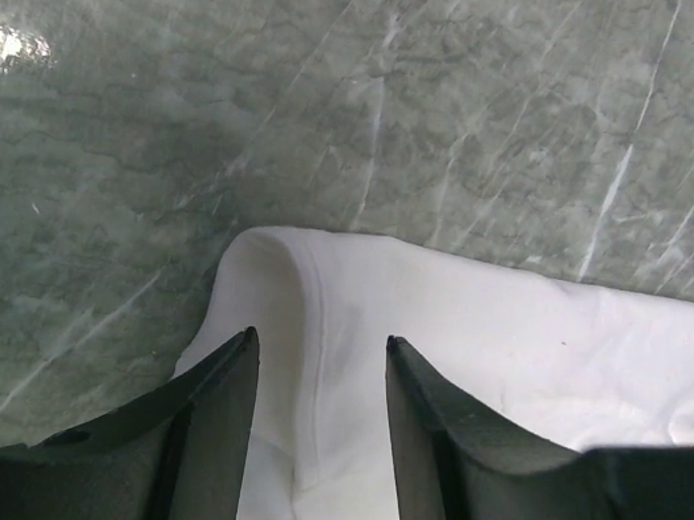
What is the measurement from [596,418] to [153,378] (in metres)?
0.222

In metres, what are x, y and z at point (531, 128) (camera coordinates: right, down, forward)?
(0.072, -0.051, 0.205)

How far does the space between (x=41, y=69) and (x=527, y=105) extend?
16.2 centimetres

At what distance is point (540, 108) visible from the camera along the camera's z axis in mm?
204

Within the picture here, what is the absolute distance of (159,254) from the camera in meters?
0.156

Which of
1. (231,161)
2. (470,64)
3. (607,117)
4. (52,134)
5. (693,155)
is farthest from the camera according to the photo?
(693,155)

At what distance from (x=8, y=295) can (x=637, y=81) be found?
0.812 ft

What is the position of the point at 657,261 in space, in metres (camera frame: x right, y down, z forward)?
(0.158, 0.001, 0.264)

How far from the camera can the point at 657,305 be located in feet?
0.882

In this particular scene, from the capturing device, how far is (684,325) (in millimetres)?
285

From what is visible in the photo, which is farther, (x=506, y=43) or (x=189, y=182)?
(x=506, y=43)

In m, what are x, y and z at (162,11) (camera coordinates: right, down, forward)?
(-0.049, -0.066, 0.140)

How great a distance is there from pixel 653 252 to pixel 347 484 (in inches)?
7.41

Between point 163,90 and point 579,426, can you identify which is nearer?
point 163,90

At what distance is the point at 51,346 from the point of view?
149 millimetres

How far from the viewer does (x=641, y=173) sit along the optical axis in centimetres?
24.0

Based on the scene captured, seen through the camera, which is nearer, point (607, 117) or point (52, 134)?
point (52, 134)

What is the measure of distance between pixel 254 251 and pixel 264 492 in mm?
96

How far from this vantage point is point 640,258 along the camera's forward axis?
10.11 inches

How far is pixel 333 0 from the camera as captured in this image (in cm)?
15.9

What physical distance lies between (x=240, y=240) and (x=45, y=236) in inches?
2.15

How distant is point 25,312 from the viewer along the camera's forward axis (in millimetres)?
144

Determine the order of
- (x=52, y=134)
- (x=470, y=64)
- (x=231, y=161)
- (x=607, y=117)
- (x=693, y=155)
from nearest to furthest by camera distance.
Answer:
(x=52, y=134)
(x=231, y=161)
(x=470, y=64)
(x=607, y=117)
(x=693, y=155)
